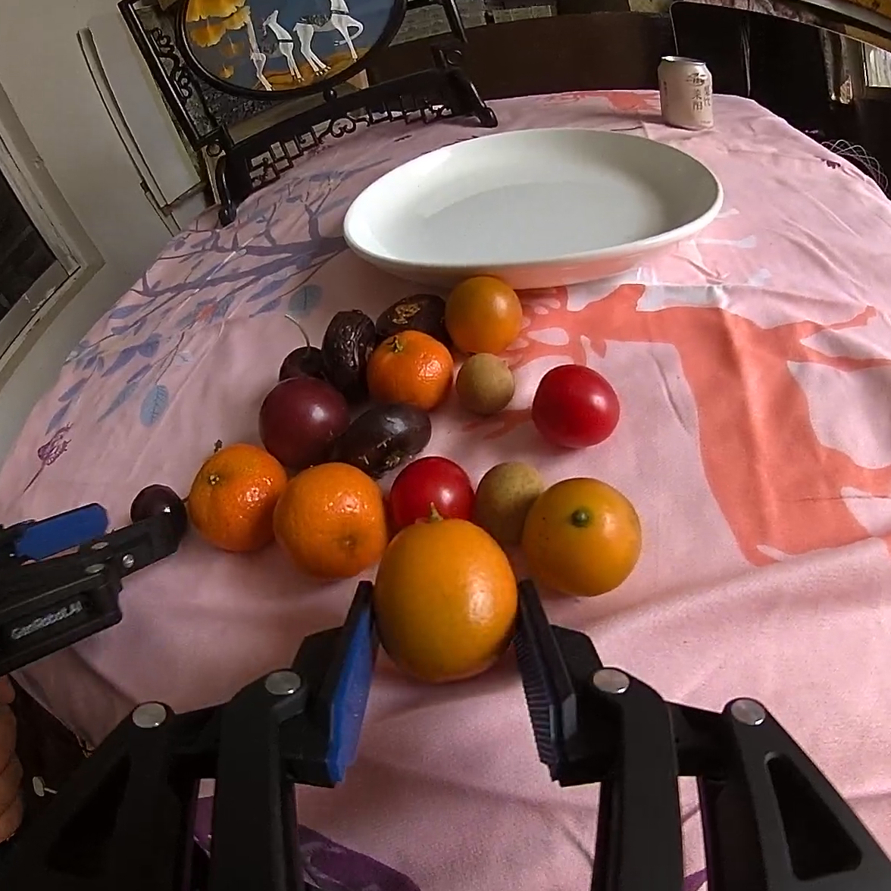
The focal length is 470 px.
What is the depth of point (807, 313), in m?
0.179
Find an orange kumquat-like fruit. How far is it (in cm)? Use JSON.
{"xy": [444, 596], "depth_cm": 10.0}
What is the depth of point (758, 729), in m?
0.057
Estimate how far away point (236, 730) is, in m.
0.061
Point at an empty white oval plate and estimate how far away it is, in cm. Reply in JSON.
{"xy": [683, 172], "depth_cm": 24.7}
